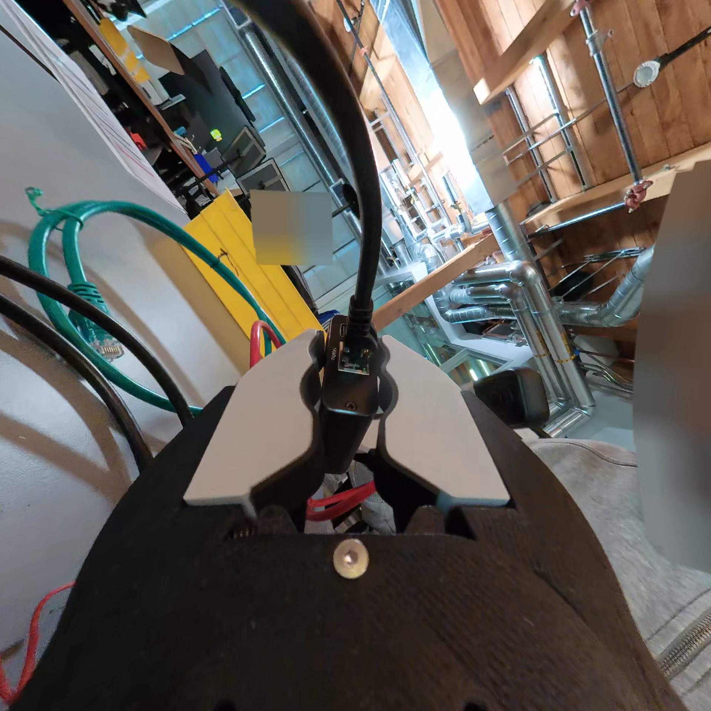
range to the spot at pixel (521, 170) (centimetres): 302
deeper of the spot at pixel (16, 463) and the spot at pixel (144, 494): spot at pixel (16, 463)
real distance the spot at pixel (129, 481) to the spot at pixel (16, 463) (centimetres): 4
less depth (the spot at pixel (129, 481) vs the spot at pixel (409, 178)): spot at pixel (129, 481)
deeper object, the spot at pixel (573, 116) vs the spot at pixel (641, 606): spot at pixel (573, 116)
